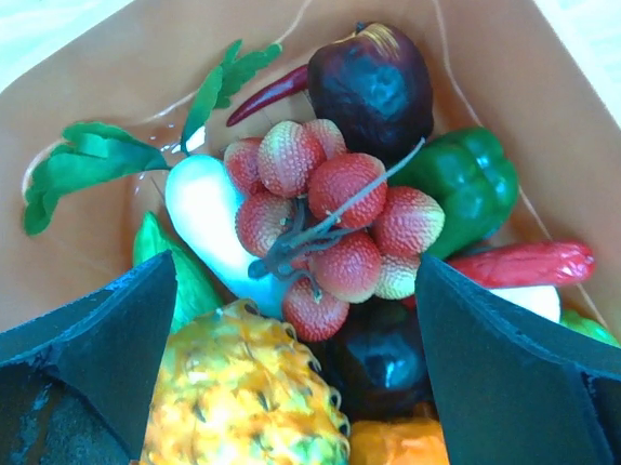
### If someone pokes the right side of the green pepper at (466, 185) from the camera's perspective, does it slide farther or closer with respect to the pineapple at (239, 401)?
closer

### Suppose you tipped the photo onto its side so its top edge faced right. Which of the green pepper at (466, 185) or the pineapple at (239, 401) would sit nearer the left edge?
the pineapple

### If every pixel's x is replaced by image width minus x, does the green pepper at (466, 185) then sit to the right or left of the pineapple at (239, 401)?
left

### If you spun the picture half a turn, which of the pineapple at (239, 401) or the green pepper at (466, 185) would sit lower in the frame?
the green pepper

